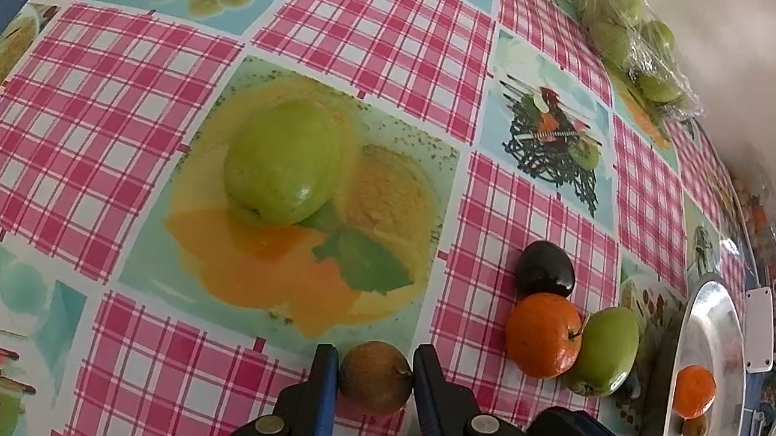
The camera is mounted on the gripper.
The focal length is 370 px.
[request] Please state which is smaller in reality, the brown kiwi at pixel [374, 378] or the green fruit at pixel [281, 167]. Format: JSON
[reply] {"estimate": "brown kiwi"}
[request] Up or down in the image: which way must the brown kiwi move to reach the green fruit at pixel [281, 167]? Format: JSON
[reply] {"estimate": "up"}
